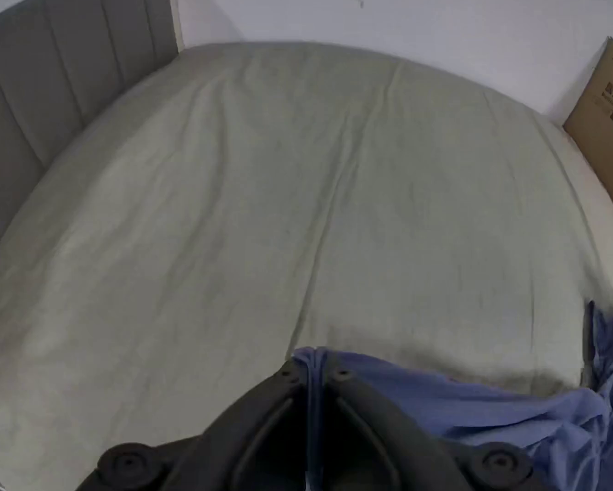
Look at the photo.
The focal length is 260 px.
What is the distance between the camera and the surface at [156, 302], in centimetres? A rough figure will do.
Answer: 22 centimetres
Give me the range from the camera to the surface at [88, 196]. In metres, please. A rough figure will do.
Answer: 0.29 metres
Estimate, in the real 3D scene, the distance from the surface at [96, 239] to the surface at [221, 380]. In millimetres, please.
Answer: 230 millimetres
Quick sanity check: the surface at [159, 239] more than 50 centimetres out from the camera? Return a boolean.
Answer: False
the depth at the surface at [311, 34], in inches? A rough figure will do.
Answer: 26 inches
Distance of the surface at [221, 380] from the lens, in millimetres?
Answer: 188 millimetres
